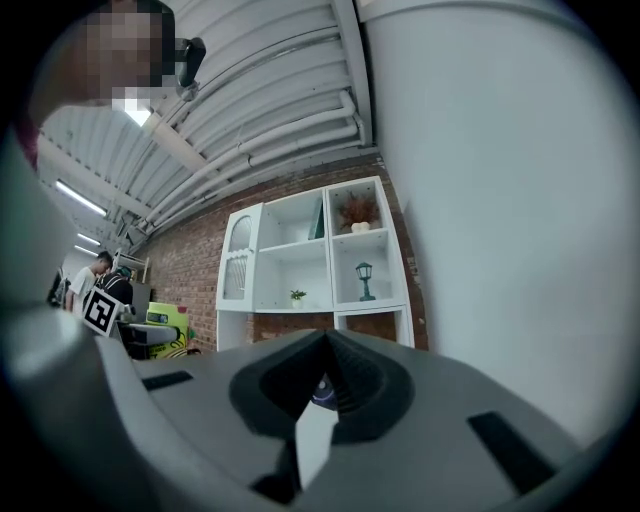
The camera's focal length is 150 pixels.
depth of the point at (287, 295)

36.4 in or so.

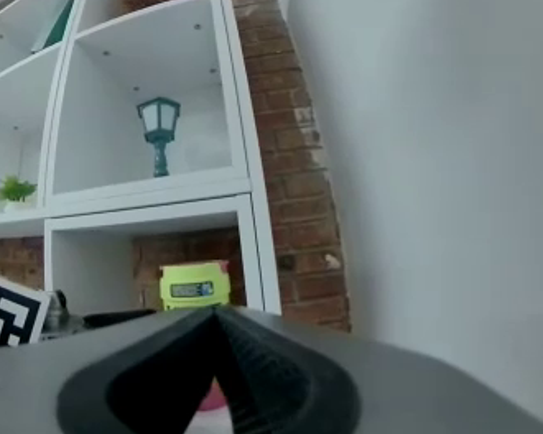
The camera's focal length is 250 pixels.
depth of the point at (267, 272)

10.1 in or so.

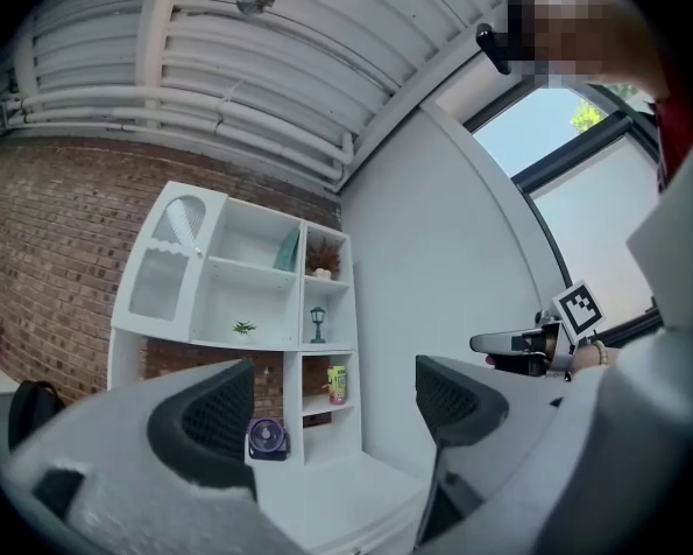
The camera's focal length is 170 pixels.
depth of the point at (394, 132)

45.8 in or so.

